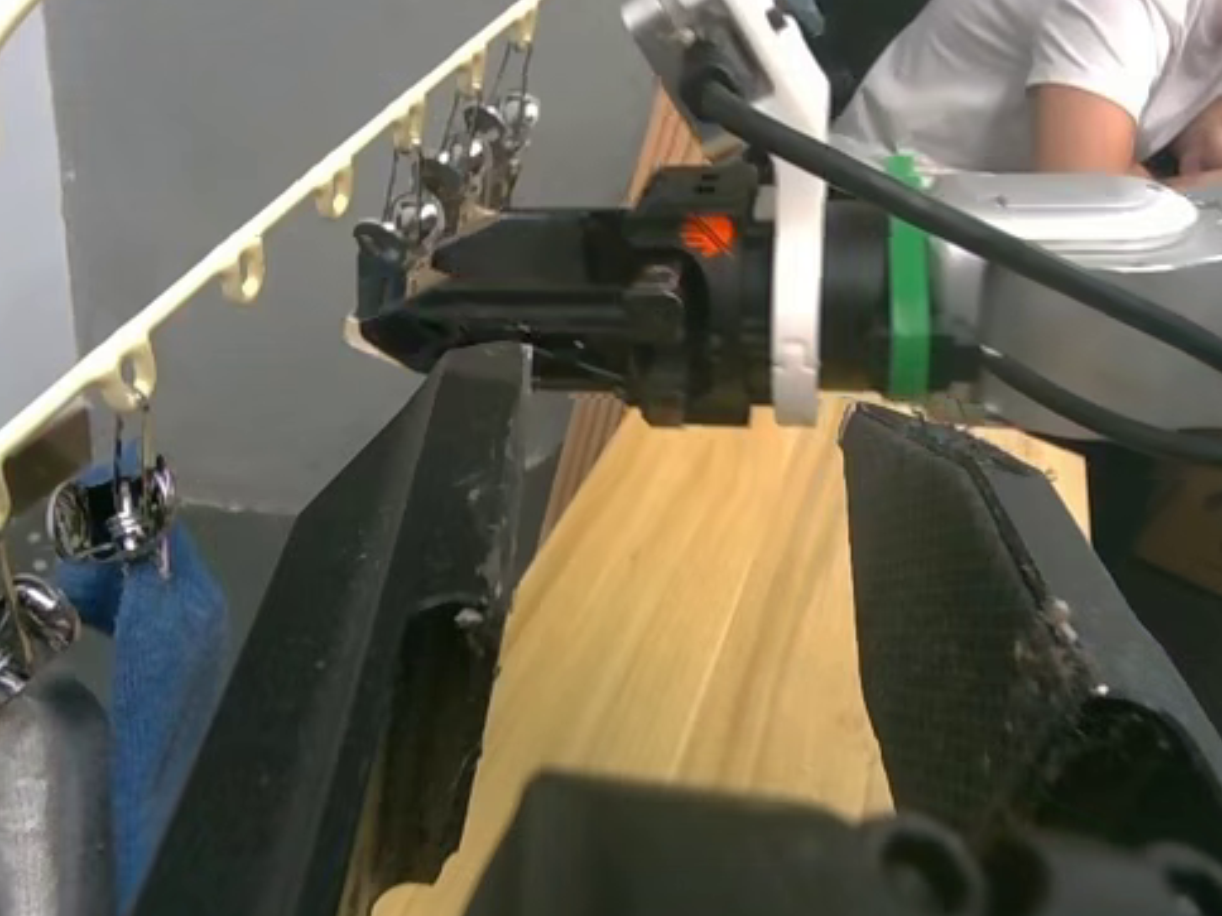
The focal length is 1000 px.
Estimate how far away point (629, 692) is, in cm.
42.1
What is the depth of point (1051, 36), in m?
0.91
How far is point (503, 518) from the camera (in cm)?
7.3
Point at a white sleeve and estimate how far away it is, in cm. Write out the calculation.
Position in the image: (1102, 36)
Opposite edges: (1044, 17), (1165, 55)
Span in pixels = √((1165 − 1044)² + (55 − 17)²) = 127 px
Actual span ≈ 11.2 cm
Depth = focal length × actual span / span in pixels = 1000 × 11.2 / 127 = 88.2 cm
